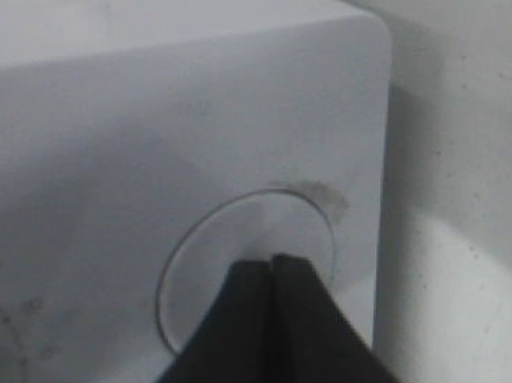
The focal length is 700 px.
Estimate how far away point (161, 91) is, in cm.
10.8
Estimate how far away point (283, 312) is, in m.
0.096
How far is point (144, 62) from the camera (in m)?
0.106
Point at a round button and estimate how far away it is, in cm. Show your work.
Location: (227, 242)
Opposite edges: (157, 298), (328, 220)
Size in pixels = sqrt((328 - 157)**2 + (298 - 220)**2) = 188 px
Actual size ~ 3.4 cm
Distance from the camera = focal length * actual size / size in pixels = 700 * 3.4 / 188 = 12.7 cm
